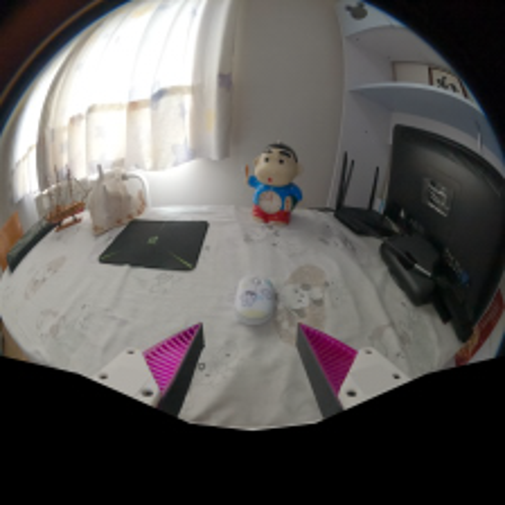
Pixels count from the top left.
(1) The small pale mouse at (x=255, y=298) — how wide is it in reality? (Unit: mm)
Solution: 59 millimetres wide.
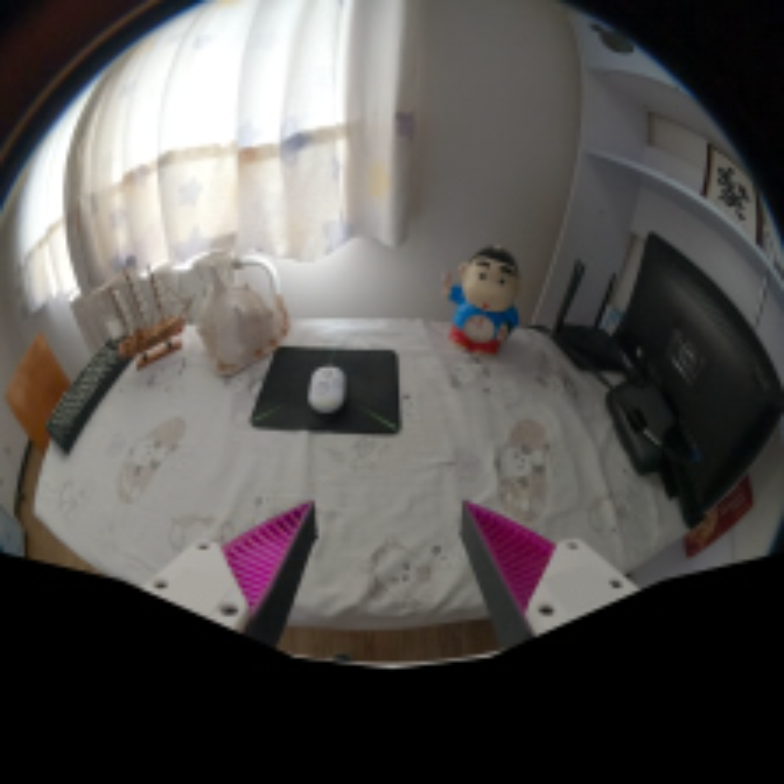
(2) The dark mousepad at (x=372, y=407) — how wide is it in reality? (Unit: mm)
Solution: 244 millimetres wide.
